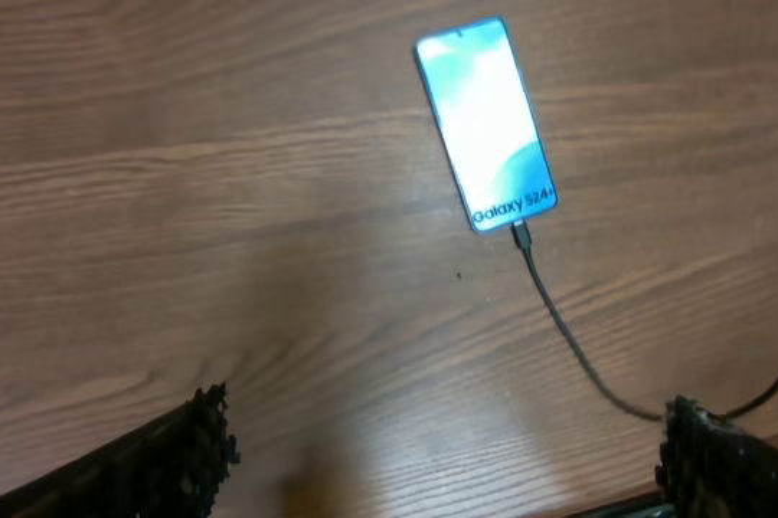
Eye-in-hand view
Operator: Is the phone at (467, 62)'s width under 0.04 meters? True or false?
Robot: False
